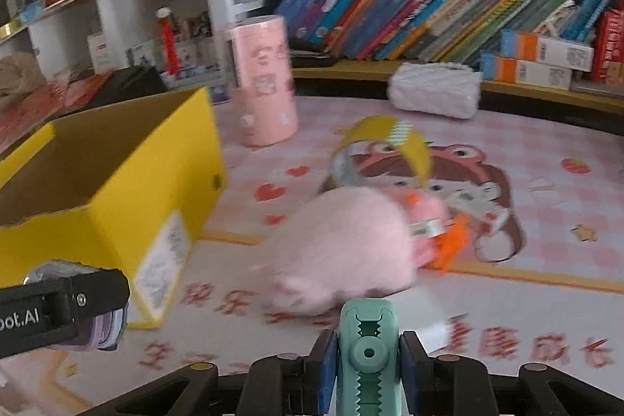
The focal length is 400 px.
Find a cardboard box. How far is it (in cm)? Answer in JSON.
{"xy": [526, 47], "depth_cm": 52.3}
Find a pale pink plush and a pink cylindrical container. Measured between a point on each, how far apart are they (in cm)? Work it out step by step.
Pale pink plush: pixel (345, 246), depth ≈ 24.8 cm
Pink cylindrical container: pixel (256, 44), depth ≈ 41.9 cm
Offset across the image ≈ 26.8 cm
Depth offset = 41.9 − 24.8 = 17.1 cm
Distance = √(offset across the image² + depth offset²) = √(26.8² + 17.1²) = 31.8 cm
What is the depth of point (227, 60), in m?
0.429
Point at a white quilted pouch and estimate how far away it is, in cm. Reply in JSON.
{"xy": [431, 87], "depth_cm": 51.4}
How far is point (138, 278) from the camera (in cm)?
25.3
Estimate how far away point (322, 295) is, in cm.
25.7
